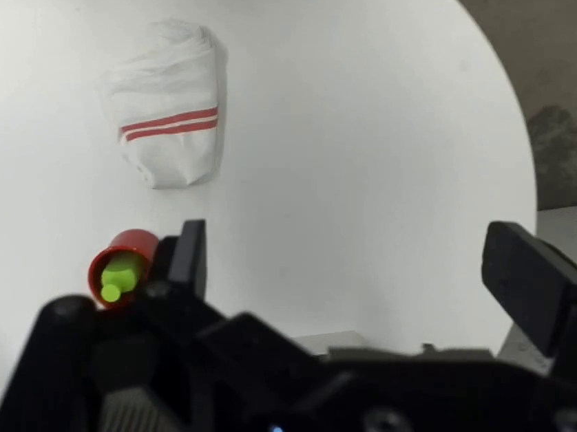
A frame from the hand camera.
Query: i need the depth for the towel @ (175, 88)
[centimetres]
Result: 61.7
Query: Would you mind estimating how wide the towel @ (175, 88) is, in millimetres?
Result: 150
